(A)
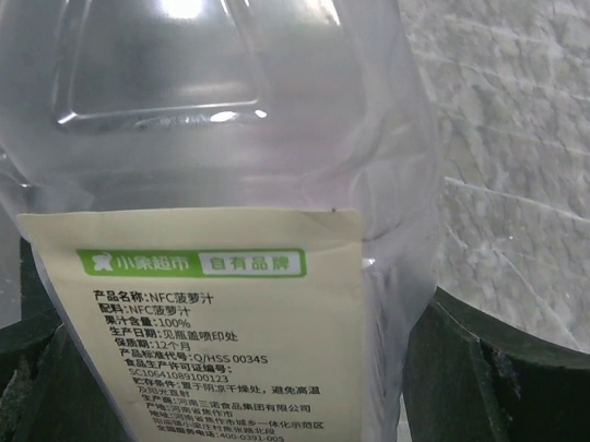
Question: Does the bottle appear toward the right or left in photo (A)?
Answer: Left

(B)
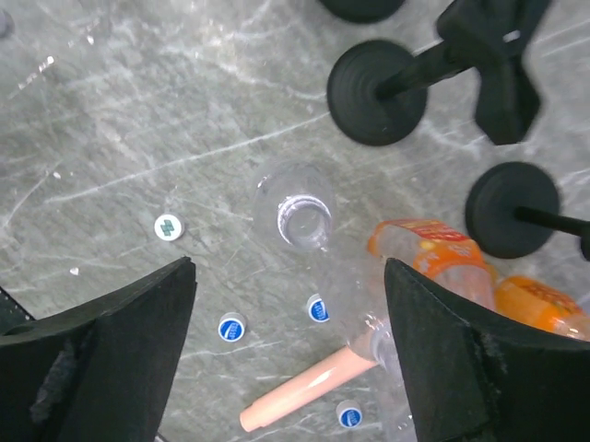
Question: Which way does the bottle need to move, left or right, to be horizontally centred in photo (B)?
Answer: Left

